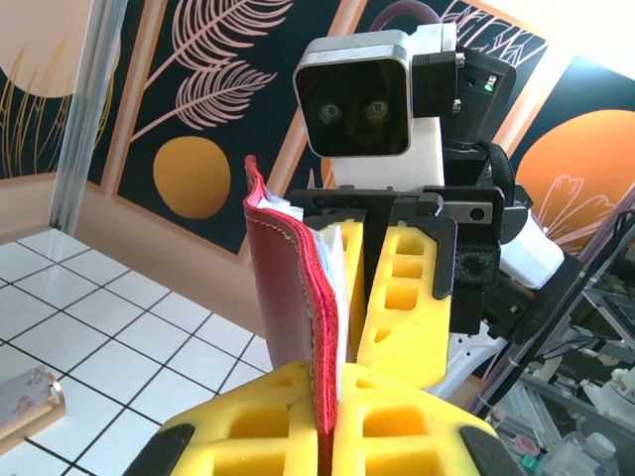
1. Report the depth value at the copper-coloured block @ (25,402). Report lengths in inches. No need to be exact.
roughly 19 in
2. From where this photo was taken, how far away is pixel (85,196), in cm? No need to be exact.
roughly 89 cm
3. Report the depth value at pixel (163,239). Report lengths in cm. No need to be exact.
roughly 88 cm
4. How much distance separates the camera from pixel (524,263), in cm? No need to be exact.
roughly 39 cm
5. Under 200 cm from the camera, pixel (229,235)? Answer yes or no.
yes
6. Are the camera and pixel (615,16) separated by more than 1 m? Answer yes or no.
no
